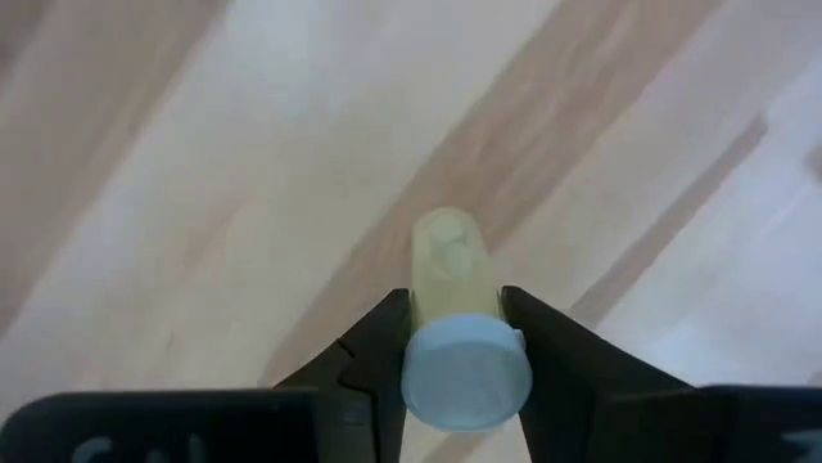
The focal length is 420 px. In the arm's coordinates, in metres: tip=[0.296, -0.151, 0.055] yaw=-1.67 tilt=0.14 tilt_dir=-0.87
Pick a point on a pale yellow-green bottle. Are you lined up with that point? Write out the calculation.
Pale yellow-green bottle: at (452, 286)
Going straight down, the gripper lands at: (453, 308)
Offset right in the picture ~ -0.003 m
Offset up in the picture ~ 0.011 m
Picture right, in the arm's axes = (cos(yaw), sin(yaw)) = (cos(-1.67), sin(-1.67)) = (-0.099, -0.995)
Picture up, in the arm's axes = (-sin(yaw), cos(yaw)) = (0.995, -0.099)
Move = offset right * picture right + offset up * picture up = -0.003 * (-0.099, -0.995) + 0.011 * (0.995, -0.099) = (0.011, 0.002) m
New position = tip + move = (0.296, -0.151) + (0.011, 0.002) = (0.307, -0.149) m
Length of the move = sqrt(0.011**2 + 0.002**2) = 0.011 m
Lined up (within 0.02 m)? 0.011 < 0.02, so yes
